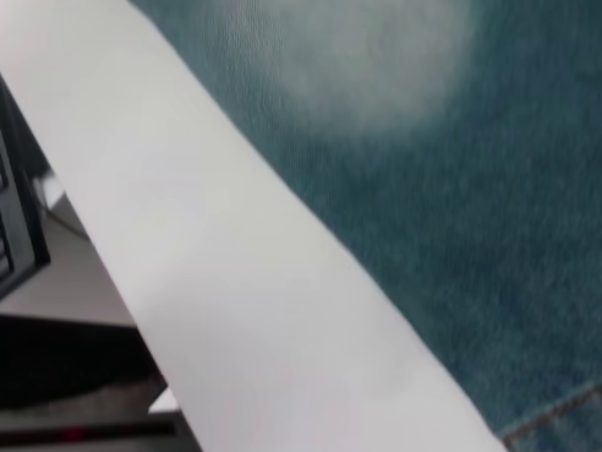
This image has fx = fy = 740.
- From the camera, how far is pixel (x=115, y=346)? [m] Format: JSON
- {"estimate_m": 0.955}
- Tell me the distance from the camera to pixel (x=523, y=238). [m] Format: JSON
- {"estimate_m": 0.238}
- does the camera sit more than 0.7 metres from pixel (x=266, y=22)
Format: JSON
- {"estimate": false}
